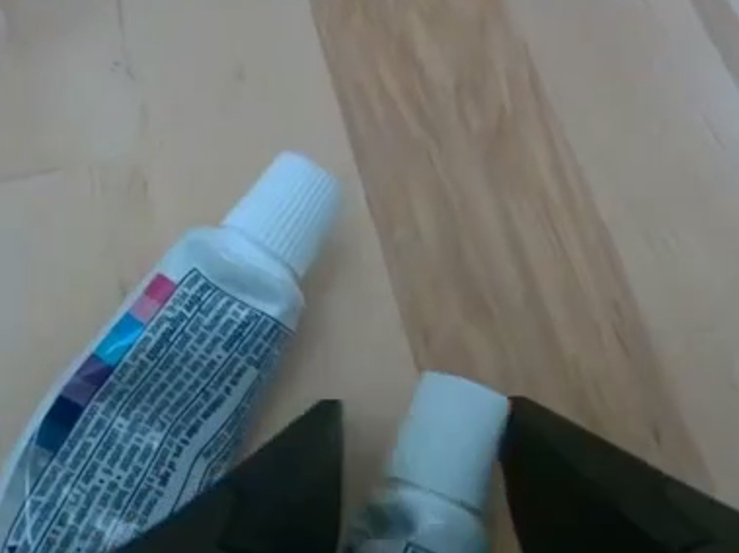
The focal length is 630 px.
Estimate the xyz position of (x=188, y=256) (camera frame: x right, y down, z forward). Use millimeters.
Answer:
(-30, -3, 107)

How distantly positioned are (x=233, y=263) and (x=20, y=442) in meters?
0.044

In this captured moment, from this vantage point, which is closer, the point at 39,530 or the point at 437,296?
the point at 39,530

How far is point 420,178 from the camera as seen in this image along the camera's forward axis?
0.454ft

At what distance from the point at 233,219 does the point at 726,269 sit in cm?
10.2

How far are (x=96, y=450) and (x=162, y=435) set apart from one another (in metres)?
0.010

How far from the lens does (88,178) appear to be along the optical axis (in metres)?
0.136

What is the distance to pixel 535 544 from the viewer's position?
8.9 cm

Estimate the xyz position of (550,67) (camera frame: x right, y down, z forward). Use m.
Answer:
(0.043, -0.050, 0.152)

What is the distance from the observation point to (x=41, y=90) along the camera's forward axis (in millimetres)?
145

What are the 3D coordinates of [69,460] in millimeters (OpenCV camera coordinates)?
(-47, 29, 97)

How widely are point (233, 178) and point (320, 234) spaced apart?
32 mm

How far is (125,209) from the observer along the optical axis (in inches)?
5.26

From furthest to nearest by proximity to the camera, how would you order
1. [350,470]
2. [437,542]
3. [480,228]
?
[480,228] > [350,470] > [437,542]

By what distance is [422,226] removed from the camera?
13.4cm

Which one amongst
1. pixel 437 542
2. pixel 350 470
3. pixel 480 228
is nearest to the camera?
pixel 437 542

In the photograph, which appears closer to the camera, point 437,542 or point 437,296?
point 437,542

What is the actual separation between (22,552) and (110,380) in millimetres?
28

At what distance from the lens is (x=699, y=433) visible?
0.119m

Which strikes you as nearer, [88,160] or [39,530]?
[39,530]

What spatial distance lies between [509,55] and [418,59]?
0.022 metres

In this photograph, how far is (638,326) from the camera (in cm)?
12.7

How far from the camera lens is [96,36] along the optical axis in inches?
5.95
